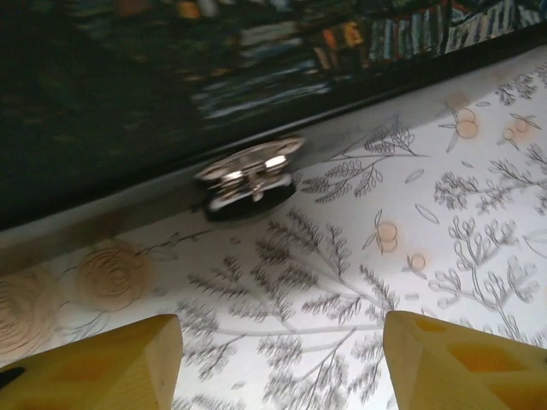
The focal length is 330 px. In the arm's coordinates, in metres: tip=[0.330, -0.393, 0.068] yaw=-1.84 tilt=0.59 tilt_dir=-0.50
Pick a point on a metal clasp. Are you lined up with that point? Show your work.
Metal clasp: pixel (251, 171)
Where the gripper would land: (264, 299)
Error right in the image ≈ -0.009 m
Error up in the image ≈ 0.041 m
Image right, in the arm's axes = (cos(yaw), sin(yaw)) = (cos(-1.84), sin(-1.84)) = (-0.266, -0.964)
Image up, in the arm's axes = (-sin(yaw), cos(yaw)) = (0.964, -0.266)
Move = error right · image right + error up · image up = -0.009 · (-0.266, -0.964) + 0.041 · (0.964, -0.266) = (0.042, -0.002) m
Goal = tip + move = (0.330, -0.393) + (0.042, -0.002) = (0.372, -0.395) m
Distance to move = √(0.042² + (-0.002)²) = 0.042 m
Lined up (within 0.02 m)? 0.042 ≥ 0.02, so no
